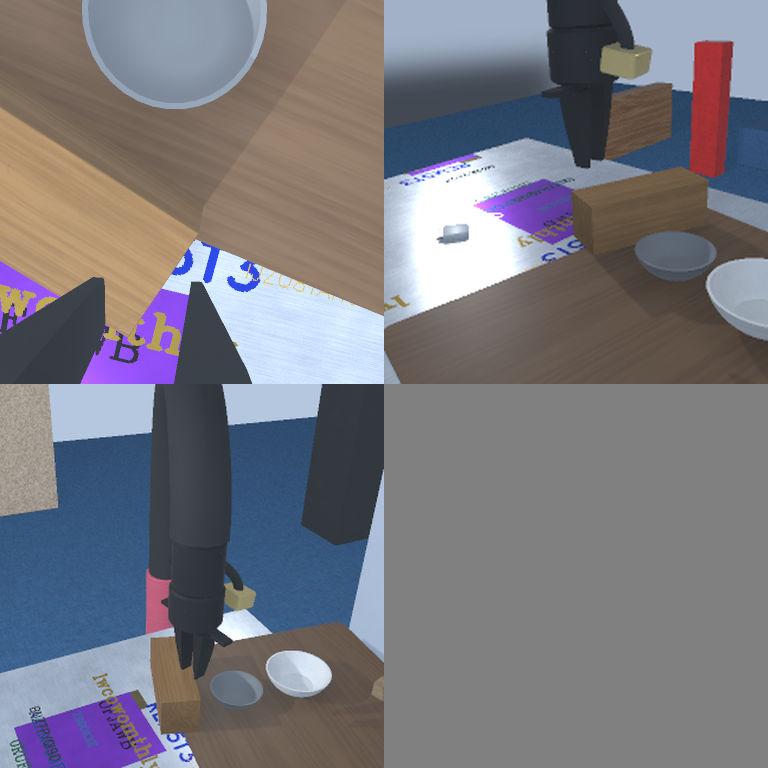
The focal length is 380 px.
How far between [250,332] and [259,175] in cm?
10.1

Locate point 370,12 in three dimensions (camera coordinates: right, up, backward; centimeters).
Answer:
(9.5, 9.5, -19.6)

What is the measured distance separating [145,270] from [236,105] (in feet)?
0.343

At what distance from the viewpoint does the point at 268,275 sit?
0.229 metres

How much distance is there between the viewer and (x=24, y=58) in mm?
213

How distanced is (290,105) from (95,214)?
0.121 metres

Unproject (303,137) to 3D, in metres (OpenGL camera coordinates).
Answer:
(0.063, 0.031, -0.210)

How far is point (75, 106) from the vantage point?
0.708 ft

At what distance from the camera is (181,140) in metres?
0.215

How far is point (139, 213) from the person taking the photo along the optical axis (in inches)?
6.25

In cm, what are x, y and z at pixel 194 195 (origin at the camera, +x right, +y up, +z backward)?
(0.2, -0.2, -22.0)

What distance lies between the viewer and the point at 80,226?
16.2cm

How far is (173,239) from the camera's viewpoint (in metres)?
0.160

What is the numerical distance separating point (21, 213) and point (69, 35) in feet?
0.347

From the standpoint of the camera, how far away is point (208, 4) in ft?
0.646

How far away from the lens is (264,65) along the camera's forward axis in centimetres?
20.5
